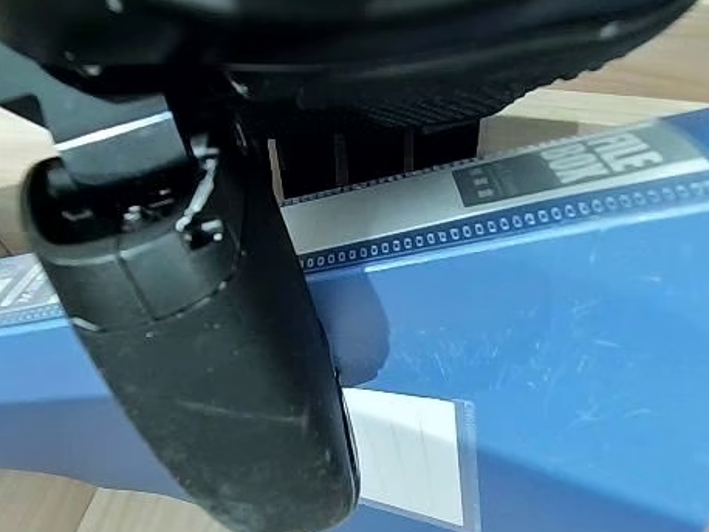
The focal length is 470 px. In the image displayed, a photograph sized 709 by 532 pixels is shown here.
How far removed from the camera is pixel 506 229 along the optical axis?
84 millimetres

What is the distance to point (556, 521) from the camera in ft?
0.476

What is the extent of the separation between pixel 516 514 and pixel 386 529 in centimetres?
4.7

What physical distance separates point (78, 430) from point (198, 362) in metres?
0.119

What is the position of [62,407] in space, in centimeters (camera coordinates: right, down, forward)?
(-9.1, 4.4, 14.0)

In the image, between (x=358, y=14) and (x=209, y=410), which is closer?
(x=358, y=14)

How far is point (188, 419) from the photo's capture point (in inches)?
2.78

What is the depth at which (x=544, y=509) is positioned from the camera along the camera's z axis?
5.55 inches

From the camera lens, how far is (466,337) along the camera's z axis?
0.096 meters

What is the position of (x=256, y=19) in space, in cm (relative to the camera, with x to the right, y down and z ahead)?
(-1.0, -2.5, 4.7)

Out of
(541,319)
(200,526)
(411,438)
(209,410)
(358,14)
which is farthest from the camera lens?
(200,526)

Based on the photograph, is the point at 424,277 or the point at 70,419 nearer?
the point at 424,277

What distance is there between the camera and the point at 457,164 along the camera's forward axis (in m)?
0.096

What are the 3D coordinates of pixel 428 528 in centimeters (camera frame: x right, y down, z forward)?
(2.4, 8.9, 16.2)

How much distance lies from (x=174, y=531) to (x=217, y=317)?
34.0 cm

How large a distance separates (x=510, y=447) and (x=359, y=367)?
4.9cm

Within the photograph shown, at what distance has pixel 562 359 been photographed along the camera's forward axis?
9.8cm

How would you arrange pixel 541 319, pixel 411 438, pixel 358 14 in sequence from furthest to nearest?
pixel 411 438 → pixel 541 319 → pixel 358 14

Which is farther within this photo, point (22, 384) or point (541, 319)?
point (22, 384)

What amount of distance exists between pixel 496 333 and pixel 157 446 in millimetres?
65

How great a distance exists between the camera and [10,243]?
0.246 meters

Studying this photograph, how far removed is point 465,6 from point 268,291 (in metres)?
0.043

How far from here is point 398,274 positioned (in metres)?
0.087
